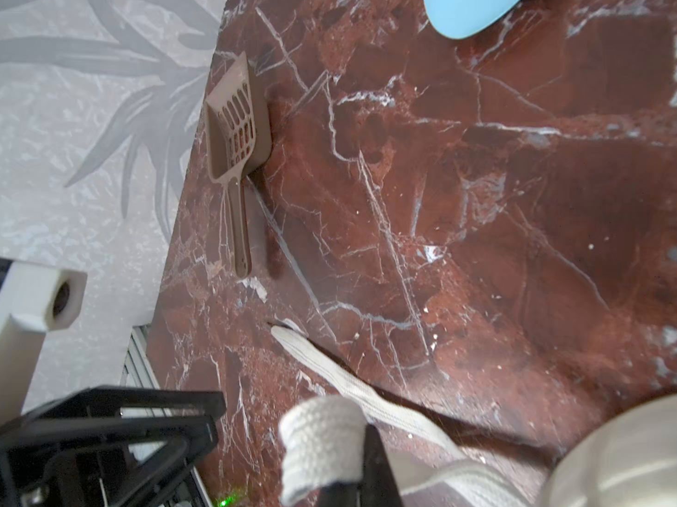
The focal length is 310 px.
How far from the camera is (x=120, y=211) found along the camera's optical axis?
1.542 feet

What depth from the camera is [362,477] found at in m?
0.07

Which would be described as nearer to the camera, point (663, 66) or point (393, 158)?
point (663, 66)

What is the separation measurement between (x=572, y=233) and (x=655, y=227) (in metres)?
0.03

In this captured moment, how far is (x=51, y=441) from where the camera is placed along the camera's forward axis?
13.9cm

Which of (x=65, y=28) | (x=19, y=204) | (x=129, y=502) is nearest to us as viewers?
(x=129, y=502)

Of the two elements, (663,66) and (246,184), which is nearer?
(663,66)

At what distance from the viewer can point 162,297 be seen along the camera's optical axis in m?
0.47

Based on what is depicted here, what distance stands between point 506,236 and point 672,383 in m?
0.09

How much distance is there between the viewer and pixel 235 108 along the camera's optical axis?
321 millimetres

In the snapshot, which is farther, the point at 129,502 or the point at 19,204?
the point at 19,204

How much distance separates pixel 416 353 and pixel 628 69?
167mm

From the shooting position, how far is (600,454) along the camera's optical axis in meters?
0.11

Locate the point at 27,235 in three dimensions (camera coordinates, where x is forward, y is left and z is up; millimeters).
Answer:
(418, 394, 22)

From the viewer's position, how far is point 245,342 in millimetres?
320

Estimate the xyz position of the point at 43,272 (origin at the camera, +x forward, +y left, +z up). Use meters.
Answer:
(0.164, 0.147, -0.009)

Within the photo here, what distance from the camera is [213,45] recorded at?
1.496 feet

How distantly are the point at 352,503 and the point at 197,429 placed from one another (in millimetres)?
133

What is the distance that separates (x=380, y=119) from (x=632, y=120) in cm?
13.8

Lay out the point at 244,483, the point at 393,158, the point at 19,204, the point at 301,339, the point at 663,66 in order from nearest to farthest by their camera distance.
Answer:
the point at 663,66 < the point at 393,158 < the point at 301,339 < the point at 244,483 < the point at 19,204

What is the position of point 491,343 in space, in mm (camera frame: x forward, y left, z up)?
(162, -82, -45)

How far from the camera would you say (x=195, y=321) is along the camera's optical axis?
397mm

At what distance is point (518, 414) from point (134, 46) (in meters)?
0.53
